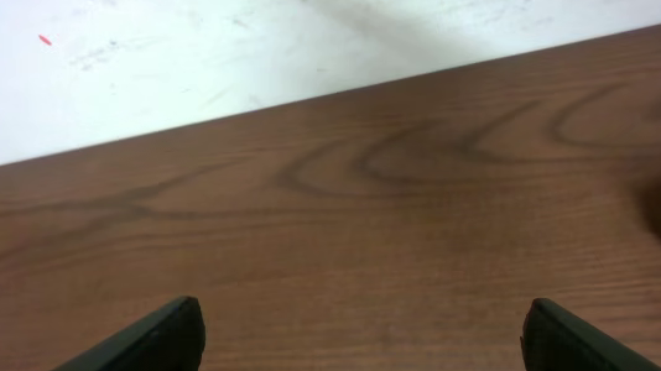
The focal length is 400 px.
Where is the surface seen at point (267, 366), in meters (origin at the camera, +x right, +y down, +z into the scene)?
(-0.058, 0.170, 0.385)

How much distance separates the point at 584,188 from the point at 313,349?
0.985ft

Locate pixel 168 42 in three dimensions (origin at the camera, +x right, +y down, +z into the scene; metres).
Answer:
(-0.156, -0.139, 0.397)

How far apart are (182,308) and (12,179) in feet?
2.02

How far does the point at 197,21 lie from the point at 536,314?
0.38 m

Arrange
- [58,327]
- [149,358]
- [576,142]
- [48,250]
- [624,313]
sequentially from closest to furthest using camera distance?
[149,358], [624,313], [576,142], [58,327], [48,250]

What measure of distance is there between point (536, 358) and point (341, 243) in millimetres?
329

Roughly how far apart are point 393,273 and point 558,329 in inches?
12.41

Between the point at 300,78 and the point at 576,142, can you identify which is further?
the point at 300,78

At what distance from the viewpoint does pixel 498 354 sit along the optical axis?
33.8cm

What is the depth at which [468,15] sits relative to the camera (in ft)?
1.28

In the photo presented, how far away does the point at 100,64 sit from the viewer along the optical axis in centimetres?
41.8

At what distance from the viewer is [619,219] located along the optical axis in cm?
35.0

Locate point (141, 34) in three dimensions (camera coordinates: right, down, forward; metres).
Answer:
(-0.176, -0.143, 0.386)

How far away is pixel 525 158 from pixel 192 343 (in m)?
0.38

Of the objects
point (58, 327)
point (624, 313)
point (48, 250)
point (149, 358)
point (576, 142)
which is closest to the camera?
point (149, 358)

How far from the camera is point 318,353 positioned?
37.8 cm

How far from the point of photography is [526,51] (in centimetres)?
44.0

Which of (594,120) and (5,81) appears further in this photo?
(5,81)

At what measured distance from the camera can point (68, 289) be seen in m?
0.47

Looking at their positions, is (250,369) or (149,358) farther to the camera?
(250,369)

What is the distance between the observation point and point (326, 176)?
17.54 inches

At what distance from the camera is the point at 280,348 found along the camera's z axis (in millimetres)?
389
